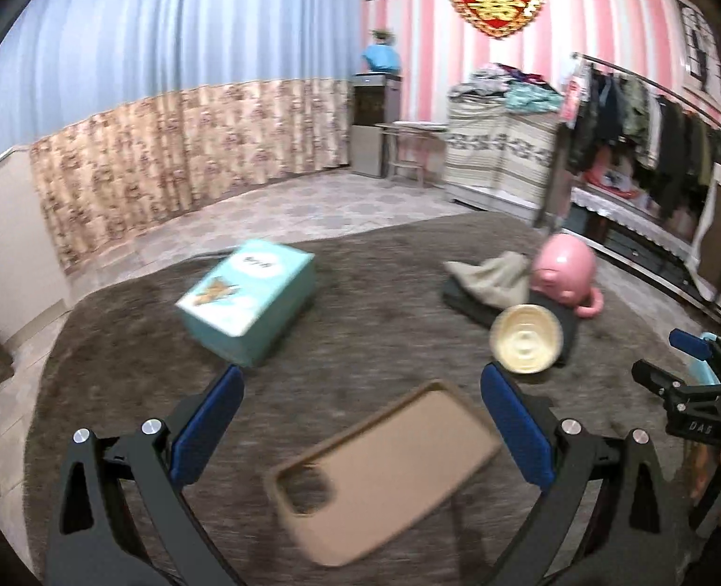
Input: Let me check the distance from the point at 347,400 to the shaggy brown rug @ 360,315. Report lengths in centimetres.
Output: 9.0
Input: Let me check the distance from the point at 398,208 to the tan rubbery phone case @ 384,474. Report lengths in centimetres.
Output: 192.6
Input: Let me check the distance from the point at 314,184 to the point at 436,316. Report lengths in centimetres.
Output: 236.9
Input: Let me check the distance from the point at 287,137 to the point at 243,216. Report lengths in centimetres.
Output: 97.6
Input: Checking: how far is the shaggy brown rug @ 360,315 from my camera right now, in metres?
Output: 0.269
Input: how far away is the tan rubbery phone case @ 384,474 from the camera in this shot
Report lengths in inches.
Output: 6.1
